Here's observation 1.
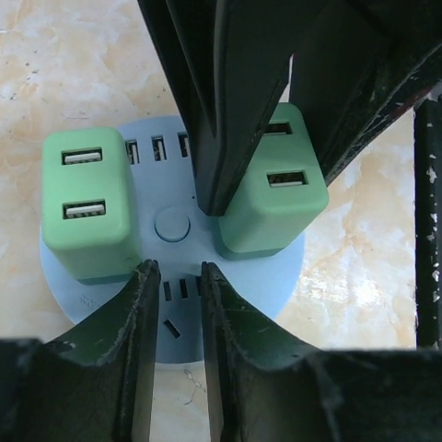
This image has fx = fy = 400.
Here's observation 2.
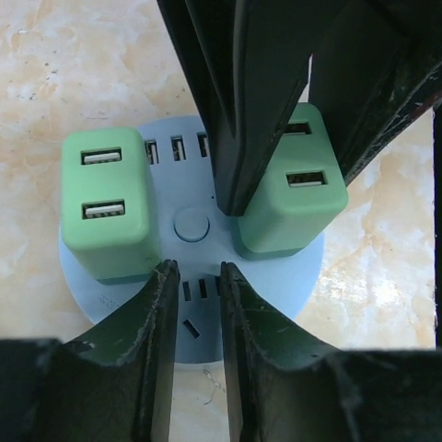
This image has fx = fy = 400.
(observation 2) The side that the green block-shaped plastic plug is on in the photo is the left.
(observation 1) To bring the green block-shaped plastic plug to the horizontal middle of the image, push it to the right.
